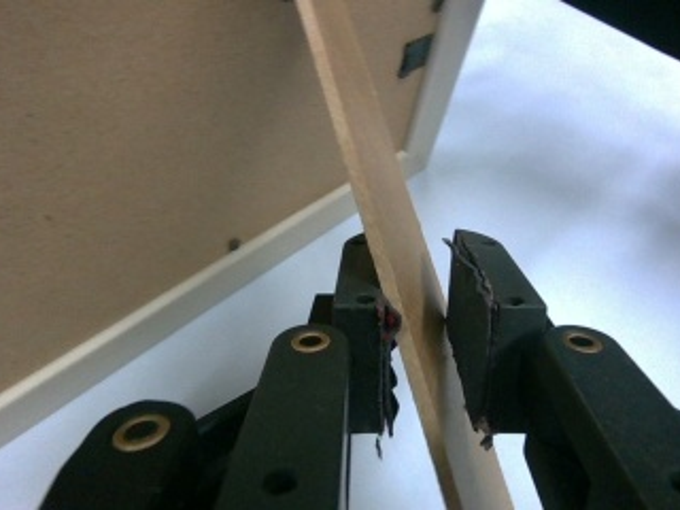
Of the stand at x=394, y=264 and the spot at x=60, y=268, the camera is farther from the spot at x=60, y=268.
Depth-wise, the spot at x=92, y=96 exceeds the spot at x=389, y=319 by 3.4 cm.
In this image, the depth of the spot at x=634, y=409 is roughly 5.5 cm.
